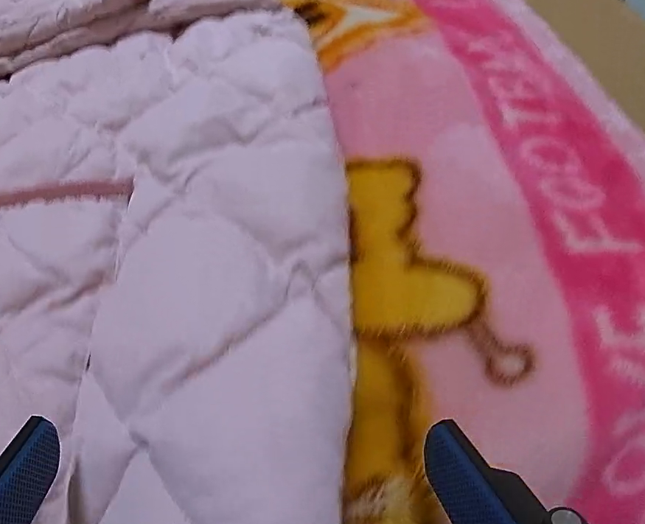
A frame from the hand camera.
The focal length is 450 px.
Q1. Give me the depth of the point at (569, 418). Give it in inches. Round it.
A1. approx. 6in

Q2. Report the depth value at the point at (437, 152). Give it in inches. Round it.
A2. approx. 9in

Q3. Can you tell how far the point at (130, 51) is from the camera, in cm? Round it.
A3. approx. 28cm

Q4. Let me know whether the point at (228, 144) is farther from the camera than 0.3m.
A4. no

